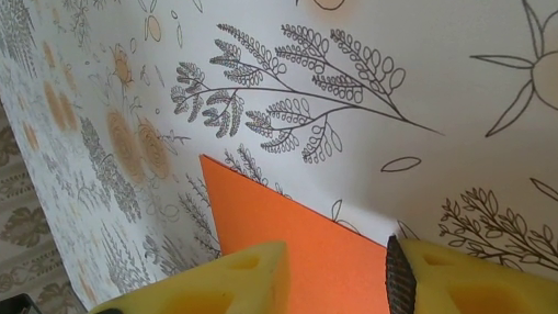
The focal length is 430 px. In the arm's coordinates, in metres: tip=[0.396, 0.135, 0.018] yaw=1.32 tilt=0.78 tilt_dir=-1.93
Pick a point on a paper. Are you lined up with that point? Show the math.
Paper: pixel (312, 271)
Where the gripper would land if it went straight down: (369, 238)
Gap right in the image: about -0.022 m
Gap up in the image: about -0.024 m
Image right, in the arm's axes = (cos(yaw), sin(yaw)) = (cos(1.32), sin(1.32)) = (0.248, 0.969)
Image up, in the arm's axes = (-sin(yaw), cos(yaw)) = (-0.969, 0.248)
Move = gap right * image right + gap up * image up = -0.022 * (0.248, 0.969) + (-0.024) * (-0.969, 0.248) = (0.018, -0.027) m
Goal = tip + move = (0.396, 0.135) + (0.018, -0.027) = (0.414, 0.108) m
Length of the move = sqrt(0.018^2 + (-0.027)^2) = 0.032 m
Lined up (within 0.02 m)? 0.032 >= 0.02, so no
